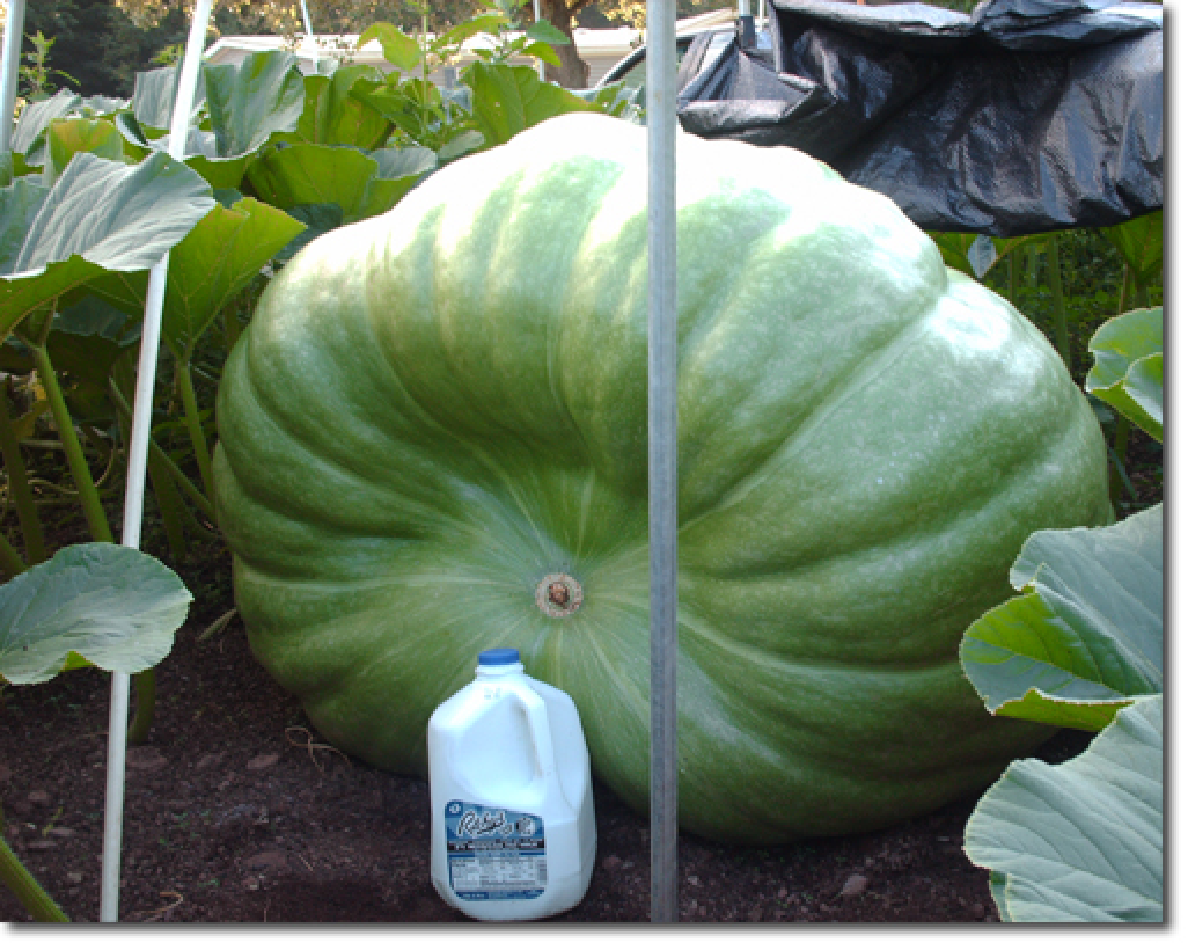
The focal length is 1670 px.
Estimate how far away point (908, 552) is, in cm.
155.1
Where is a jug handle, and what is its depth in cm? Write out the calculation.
Position in the image: (538, 728)
Endpoints: (524, 686), (552, 775)
Apparent size = √((552 - 524)² + (775 - 686)²) = 93 px
True size ≈ 8.9 cm
Distance = focal length × true size / apparent size = 1670 × 8.9 / 93 = 159.8 cm
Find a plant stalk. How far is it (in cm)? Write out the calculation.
Position in the image: (72, 448)
Endpoints: (38, 344), (107, 543)
Apparent size = √((107 - 38)² + (543 - 344)²) = 211 px
True size ≈ 21.3 cm
Distance = focal length × true size / apparent size = 1670 × 21.3 / 211 = 168.6 cm
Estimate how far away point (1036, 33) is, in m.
2.14
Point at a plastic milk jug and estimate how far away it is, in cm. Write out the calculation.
Position in the image: (510, 795)
Endpoints: (501, 649), (517, 918)
Apparent size = √((517 - 501)² + (918 - 649)²) = 269 px
True size ≈ 26.1 cm
Distance = focal length × true size / apparent size = 1670 × 26.1 / 269 = 162.0 cm
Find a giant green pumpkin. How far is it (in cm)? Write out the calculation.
Position in the image: (538, 476)
Endpoints: (225, 399), (1108, 517)
Apparent size = √((1108 - 225)² + (517 - 399)²) = 891 px
True size ≈ 87.3 cm
Distance = focal length × true size / apparent size = 1670 × 87.3 / 891 = 163.6 cm
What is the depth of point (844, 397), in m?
1.56
